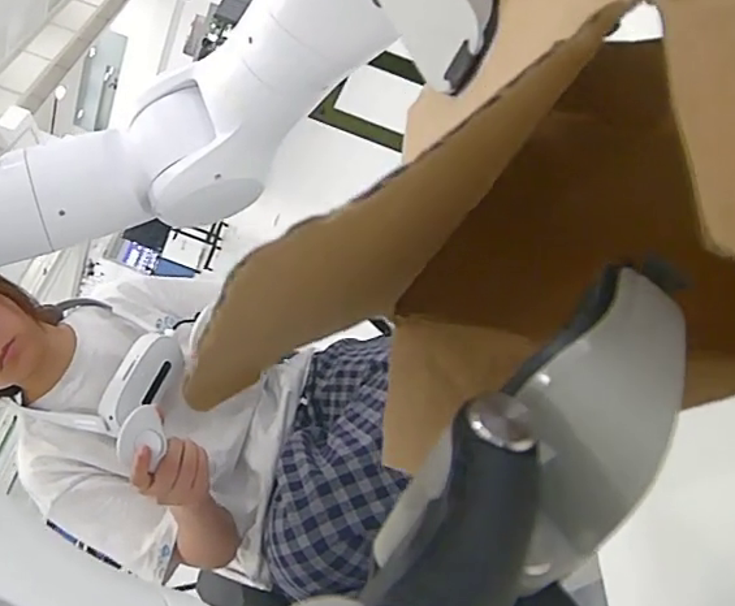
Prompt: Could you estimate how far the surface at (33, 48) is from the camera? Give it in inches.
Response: Roughly 212.7 inches.

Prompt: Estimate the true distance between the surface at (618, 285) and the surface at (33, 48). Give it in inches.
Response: Roughly 265.7 inches.

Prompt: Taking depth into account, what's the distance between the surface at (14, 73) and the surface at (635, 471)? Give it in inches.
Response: Roughly 260.9 inches.

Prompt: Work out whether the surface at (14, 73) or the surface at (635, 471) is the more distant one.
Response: The surface at (14, 73).

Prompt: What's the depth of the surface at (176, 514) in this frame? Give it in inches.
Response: Roughly 32.3 inches.

